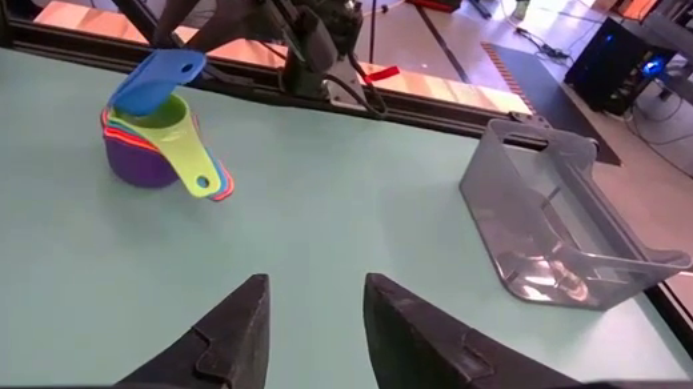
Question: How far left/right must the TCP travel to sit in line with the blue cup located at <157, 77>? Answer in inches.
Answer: 4.1 in to the left.

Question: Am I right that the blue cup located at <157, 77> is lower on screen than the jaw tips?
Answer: No.

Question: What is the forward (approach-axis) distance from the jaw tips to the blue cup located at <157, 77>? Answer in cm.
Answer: 23.9 cm.

